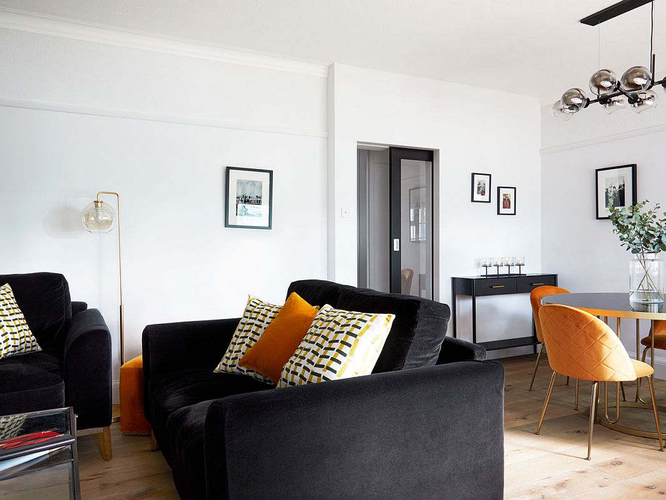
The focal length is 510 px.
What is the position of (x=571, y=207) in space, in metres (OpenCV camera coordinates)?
(2.49, -0.45, 5.30)

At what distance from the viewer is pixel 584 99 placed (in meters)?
3.30

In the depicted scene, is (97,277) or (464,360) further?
(97,277)

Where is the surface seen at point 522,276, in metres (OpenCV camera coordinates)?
(1.89, 0.27, 5.07)

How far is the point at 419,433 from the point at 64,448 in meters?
1.21

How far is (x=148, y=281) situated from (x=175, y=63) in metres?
1.72

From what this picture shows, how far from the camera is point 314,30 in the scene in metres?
3.76

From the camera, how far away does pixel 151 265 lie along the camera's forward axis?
3911mm

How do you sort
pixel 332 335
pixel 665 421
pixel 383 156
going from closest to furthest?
1. pixel 332 335
2. pixel 665 421
3. pixel 383 156

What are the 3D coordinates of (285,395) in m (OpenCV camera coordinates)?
(-0.14, 0.43, 1.49)

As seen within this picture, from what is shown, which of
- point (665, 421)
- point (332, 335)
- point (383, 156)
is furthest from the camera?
point (383, 156)

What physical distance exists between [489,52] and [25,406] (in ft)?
13.4

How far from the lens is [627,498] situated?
7.47ft

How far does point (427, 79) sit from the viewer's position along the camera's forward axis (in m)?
4.91

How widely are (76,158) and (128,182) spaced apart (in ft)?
1.27

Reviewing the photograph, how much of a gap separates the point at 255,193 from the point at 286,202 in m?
0.30

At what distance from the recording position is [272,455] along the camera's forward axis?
144 centimetres

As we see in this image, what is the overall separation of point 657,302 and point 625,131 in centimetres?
234

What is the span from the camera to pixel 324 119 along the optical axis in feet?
15.0

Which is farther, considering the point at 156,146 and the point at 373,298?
the point at 156,146

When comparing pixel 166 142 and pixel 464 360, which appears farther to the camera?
pixel 166 142

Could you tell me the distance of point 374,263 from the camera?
5.05 metres

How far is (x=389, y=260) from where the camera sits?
4.97 m
